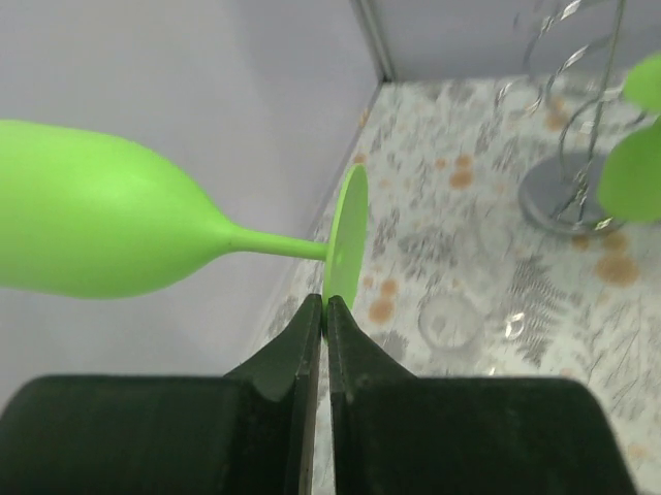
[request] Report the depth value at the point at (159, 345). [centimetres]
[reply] 52.7 cm.
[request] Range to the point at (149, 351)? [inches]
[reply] 20.3 in.
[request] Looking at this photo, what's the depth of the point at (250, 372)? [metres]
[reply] 0.080 m.
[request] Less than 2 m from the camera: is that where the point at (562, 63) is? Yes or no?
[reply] Yes.
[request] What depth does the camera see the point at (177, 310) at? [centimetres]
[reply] 54.3 cm.
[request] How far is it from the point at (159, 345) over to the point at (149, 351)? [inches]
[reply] 0.6 in.
